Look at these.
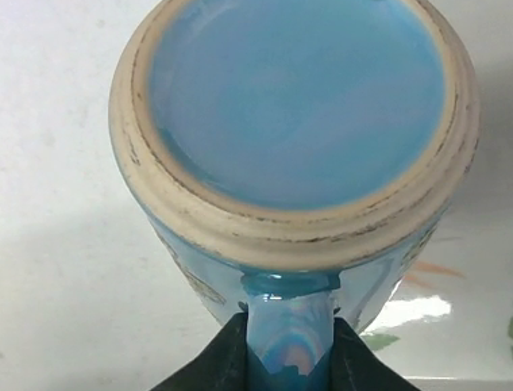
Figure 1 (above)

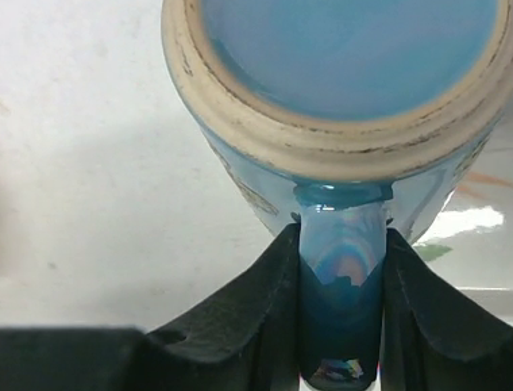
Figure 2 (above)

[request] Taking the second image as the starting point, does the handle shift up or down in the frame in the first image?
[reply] down
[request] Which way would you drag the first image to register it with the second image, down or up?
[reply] up
